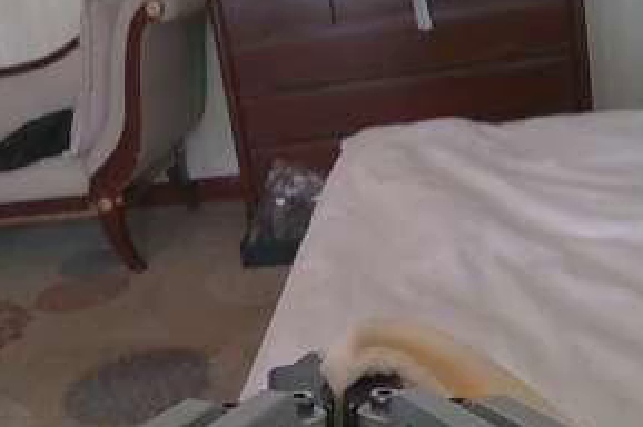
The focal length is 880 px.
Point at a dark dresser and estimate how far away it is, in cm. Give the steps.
Position in the image: (328, 56)
Edges: (226, 91), (585, 21)
Apparent size = sqrt((585 - 226)^2 + (91 - 21)^2) = 366 px
Physical size: about 114.8 cm
Depth = focal length * physical size / apparent size = 880 * 114.8 / 366 = 276.0 cm
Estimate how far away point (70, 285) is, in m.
2.829
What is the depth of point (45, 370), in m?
2.250
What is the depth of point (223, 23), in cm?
285.8
